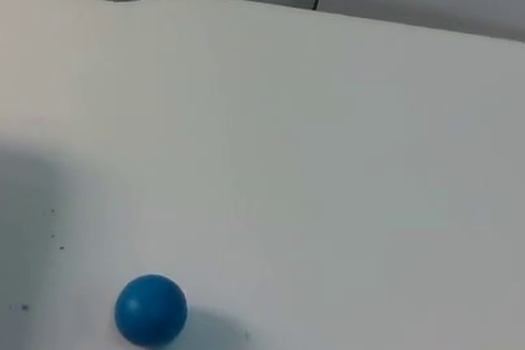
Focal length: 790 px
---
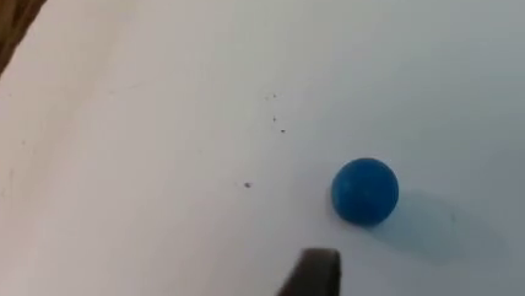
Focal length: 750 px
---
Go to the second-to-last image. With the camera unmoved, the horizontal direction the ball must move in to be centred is right.
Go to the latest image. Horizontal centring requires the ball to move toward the left.
